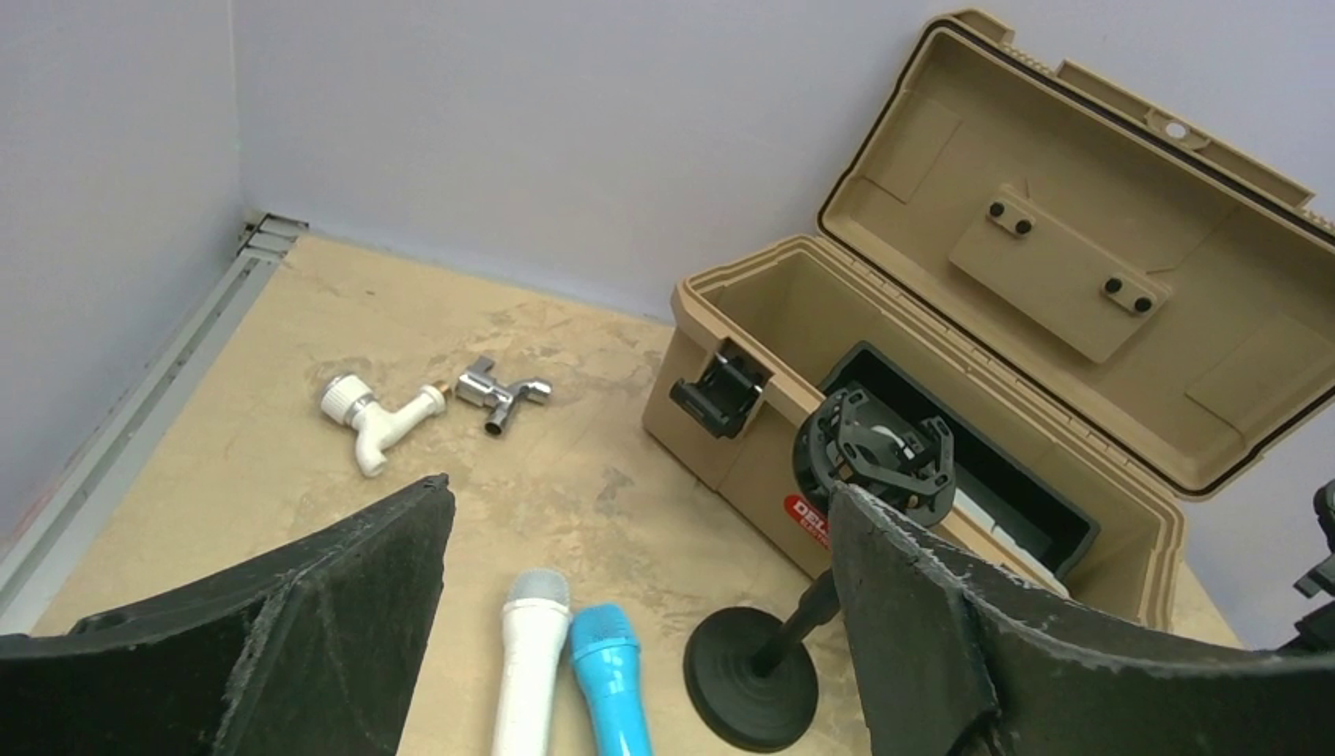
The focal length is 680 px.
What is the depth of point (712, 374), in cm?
54.5
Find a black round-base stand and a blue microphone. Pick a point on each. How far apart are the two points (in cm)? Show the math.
Black round-base stand: pixel (753, 689), depth ≈ 50.2 cm
Blue microphone: pixel (605, 646), depth ≈ 45.6 cm
Difference in the image plane ≈ 11.6 cm
Depth difference = 50.2 - 45.6 = 4.6 cm
Total distance = √(difference in the image plane² + depth difference²) = √(11.6² + 4.6²) = 12.5 cm
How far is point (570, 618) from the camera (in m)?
0.47
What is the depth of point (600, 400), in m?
0.69
